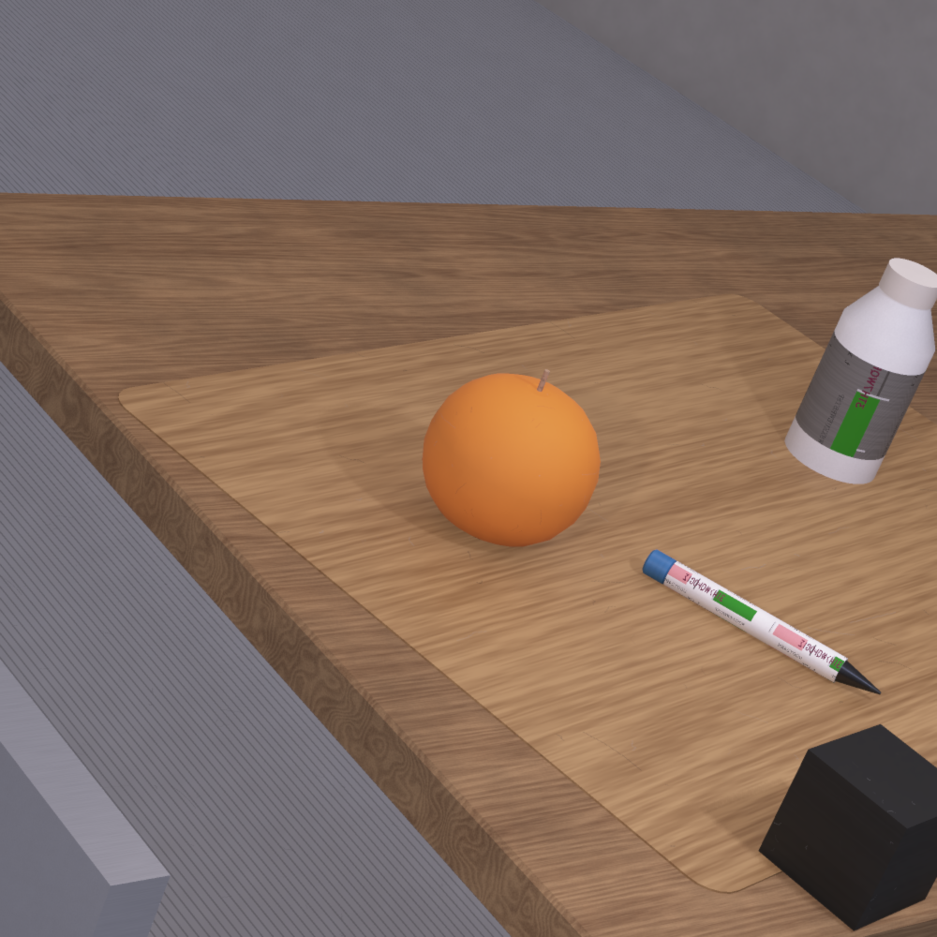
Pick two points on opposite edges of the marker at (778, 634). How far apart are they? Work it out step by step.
Physical size ≈ 12.2 cm
Opposite edges: (646, 559), (880, 693)
Size in pixels = √((880 − 646)² + (693 − 559)²) = 270 px
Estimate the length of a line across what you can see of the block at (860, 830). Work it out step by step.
Physical size ≈ 7.1 cm
Opposite edges: (811, 894), (920, 755)
Size in pixels = √((920 − 811)² + (894 − 755)²) = 177 px
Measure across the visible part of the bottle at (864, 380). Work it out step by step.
Physical size ≈ 11.9 cm
Opposite edges: (821, 474), (920, 264)
Size in pixels = √((920 − 821)² + (474 − 264)²) = 232 px
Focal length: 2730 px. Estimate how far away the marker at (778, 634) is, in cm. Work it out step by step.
Depth = focal length × physical size / size in pixels = 2730 × 12.2 / 270 = 123.4 cm
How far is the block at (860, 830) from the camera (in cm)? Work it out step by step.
Depth = focal length × physical size / size in pixels = 2730 × 7.1 / 177 = 109.5 cm
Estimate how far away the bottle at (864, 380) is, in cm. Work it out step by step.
Depth = focal length × physical size / size in pixels = 2730 × 11.9 / 232 = 140.0 cm
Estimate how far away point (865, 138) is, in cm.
400.5
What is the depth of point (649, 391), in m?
1.44
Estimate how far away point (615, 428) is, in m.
1.38
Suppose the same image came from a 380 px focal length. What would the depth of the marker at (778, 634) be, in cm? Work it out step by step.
Depth = focal length × physical size / size in pixels = 380 × 12.2 / 270 = 17.2 cm
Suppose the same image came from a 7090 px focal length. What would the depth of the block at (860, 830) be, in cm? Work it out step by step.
Depth = focal length × physical size / size in pixels = 7090 × 7.1 / 177 = 284.4 cm
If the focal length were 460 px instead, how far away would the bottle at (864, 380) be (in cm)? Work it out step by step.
Depth = focal length × physical size / size in pixels = 460 × 11.9 / 232 = 23.6 cm
